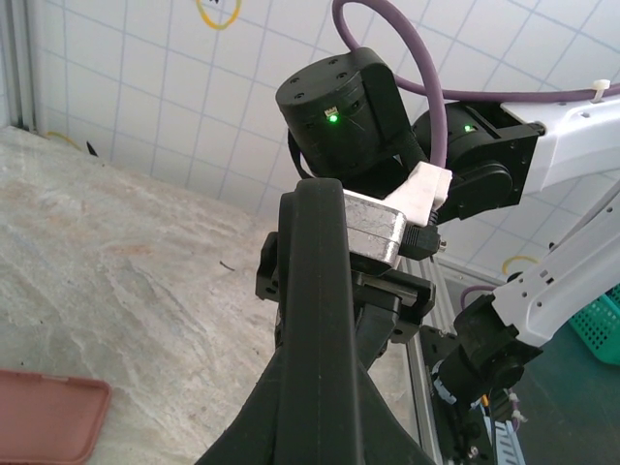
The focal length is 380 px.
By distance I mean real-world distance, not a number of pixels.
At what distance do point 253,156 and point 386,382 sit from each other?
440 mm

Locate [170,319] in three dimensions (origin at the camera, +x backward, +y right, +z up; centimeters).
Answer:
(-45.1, -16.5, -10.1)

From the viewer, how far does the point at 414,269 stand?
71.5cm

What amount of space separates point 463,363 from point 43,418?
1.466ft

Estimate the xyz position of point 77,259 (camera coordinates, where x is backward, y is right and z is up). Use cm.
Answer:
(-46.9, -28.9, -3.1)

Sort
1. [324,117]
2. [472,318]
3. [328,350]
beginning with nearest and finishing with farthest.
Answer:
[328,350] < [324,117] < [472,318]

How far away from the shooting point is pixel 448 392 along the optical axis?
1.601ft

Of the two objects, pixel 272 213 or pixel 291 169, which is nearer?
pixel 291 169

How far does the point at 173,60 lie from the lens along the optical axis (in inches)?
24.11

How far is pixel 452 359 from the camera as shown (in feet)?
1.596

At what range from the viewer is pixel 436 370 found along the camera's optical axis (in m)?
0.514

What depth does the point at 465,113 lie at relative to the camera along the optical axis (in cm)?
27.3

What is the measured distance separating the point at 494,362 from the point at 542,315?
0.077 m

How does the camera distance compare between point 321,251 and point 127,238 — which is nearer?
point 321,251

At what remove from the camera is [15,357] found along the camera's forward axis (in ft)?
1.175

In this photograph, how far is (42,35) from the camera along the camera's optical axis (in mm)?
606

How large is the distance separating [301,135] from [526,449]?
20.08 inches

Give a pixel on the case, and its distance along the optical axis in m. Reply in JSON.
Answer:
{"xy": [320, 320], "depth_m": 0.058}
